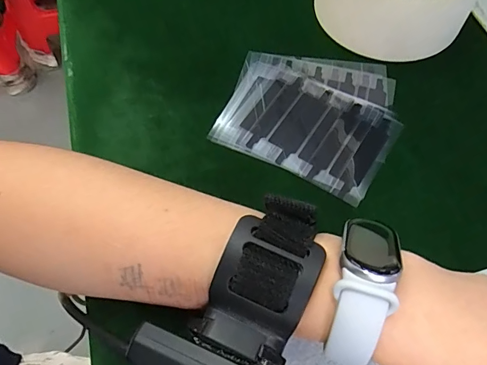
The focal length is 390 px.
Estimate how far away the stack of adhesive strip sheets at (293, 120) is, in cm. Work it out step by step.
Edge pixels: (239, 74), (393, 145)
Real size ≈ 11.3 cm
Size in the image = √((393 − 239)² + (145 − 74)²) = 170 px
Depth = focal length × real size ÷ size in the image = 390 × 11.3 ÷ 170 = 25.9 cm
